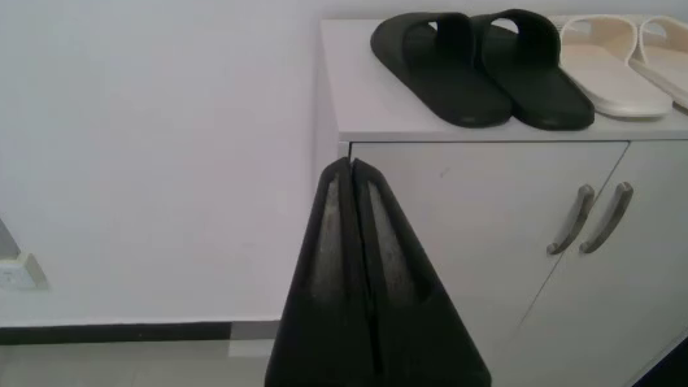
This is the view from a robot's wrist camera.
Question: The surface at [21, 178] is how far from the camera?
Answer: 590mm.

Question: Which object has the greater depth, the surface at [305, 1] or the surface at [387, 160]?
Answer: The surface at [305, 1].

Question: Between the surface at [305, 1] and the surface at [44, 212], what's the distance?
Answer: 520mm.

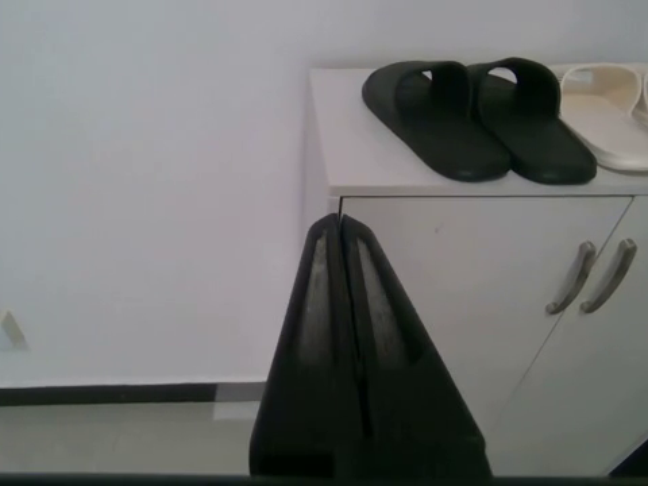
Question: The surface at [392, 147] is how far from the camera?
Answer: 347mm.

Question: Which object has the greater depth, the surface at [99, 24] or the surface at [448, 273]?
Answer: The surface at [99, 24].

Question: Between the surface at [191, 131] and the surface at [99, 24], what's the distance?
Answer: 148mm.

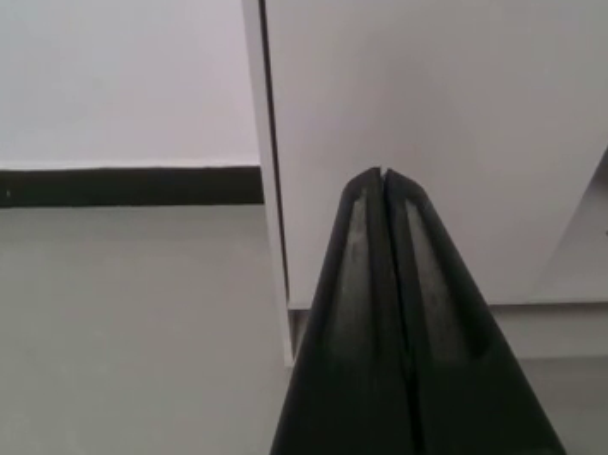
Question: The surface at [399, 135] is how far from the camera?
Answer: 335mm.

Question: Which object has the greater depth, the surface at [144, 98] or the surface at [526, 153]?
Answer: The surface at [144, 98].

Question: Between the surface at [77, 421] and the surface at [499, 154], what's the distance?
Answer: 474mm.

